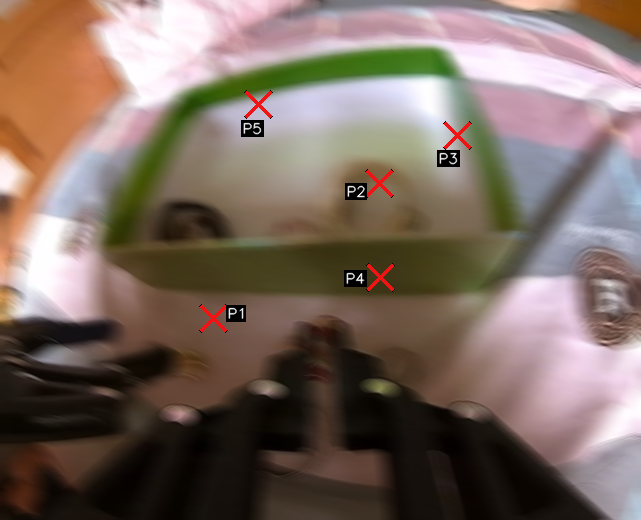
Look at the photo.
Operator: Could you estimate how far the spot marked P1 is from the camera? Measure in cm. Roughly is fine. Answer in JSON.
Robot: {"answer_cm": 21}
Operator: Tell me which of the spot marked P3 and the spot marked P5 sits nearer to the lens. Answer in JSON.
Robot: {"answer": "spot marked P3"}
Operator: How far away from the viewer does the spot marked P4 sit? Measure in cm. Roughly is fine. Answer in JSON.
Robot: {"answer_cm": 16}
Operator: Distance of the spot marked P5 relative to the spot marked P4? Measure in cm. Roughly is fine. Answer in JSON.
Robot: {"answer_cm": 24}
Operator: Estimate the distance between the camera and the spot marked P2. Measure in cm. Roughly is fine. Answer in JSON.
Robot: {"answer_cm": 23}
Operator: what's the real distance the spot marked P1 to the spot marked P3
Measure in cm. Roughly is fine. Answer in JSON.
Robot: {"answer_cm": 24}
